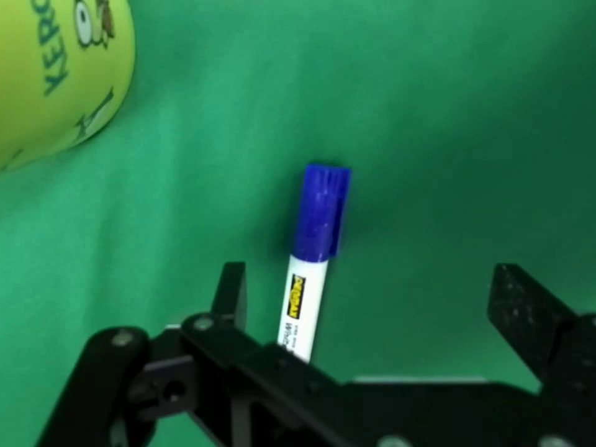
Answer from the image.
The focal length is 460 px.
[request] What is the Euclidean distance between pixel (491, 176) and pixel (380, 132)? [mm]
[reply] Approx. 49 mm.
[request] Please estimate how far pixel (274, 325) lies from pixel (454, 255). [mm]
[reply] Approx. 83 mm.
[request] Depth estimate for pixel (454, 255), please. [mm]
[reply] Approx. 195 mm.
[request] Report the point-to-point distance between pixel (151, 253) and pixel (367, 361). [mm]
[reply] Approx. 108 mm.
